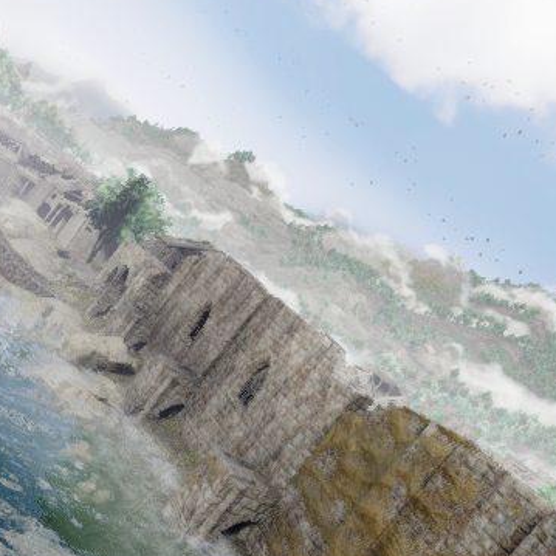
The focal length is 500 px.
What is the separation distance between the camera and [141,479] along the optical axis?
2192cm

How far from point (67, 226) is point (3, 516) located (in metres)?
60.6

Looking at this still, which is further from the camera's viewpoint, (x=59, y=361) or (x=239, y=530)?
(x=59, y=361)

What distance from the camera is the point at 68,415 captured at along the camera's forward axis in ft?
77.9

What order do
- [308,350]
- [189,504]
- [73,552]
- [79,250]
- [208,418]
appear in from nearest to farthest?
[73,552] < [189,504] < [308,350] < [208,418] < [79,250]

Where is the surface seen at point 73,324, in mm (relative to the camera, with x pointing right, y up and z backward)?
(-15374, -3569, -35732)

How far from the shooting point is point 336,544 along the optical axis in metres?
18.1

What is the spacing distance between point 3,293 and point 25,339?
21.2 feet

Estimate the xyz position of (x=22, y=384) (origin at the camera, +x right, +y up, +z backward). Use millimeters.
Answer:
(-13010, -5447, -23562)

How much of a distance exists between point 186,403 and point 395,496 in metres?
14.7

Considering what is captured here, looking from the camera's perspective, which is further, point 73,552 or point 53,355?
point 53,355

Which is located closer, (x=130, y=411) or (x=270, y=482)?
(x=270, y=482)

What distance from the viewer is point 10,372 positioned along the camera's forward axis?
2475 cm

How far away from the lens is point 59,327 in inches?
1323

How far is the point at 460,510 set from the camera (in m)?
16.6

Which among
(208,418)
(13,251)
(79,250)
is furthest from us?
(79,250)

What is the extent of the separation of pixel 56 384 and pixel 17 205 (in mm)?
47456

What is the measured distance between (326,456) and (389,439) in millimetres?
3000

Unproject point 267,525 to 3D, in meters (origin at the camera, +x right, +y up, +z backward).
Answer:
(-0.49, -11.11, -20.83)

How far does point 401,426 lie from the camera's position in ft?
64.4

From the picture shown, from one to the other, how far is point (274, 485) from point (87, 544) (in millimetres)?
8741

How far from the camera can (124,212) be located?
6178 centimetres

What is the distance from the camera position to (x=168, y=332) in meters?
35.3
